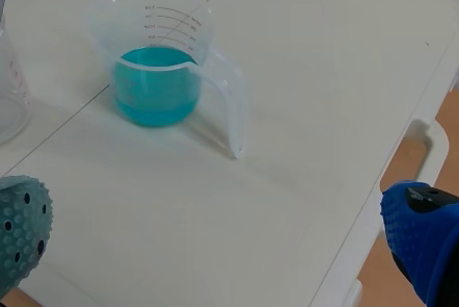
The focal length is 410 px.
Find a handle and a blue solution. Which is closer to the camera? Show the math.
Handle: pixel (431, 134), depth ~ 42.0 cm
Blue solution: pixel (155, 98), depth ~ 33.0 cm
Compare the depths: 33.0 < 42.0
Closer: blue solution
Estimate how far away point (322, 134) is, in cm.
38.9
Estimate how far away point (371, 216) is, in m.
0.355
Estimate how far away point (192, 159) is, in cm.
35.8
